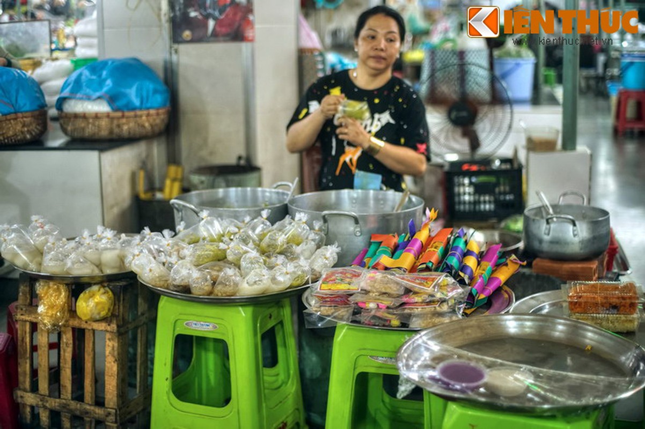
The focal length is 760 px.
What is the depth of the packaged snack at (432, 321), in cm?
196.3
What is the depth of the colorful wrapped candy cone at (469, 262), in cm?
226.2
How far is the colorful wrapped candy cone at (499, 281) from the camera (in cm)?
225.4
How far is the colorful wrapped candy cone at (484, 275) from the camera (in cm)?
222.3
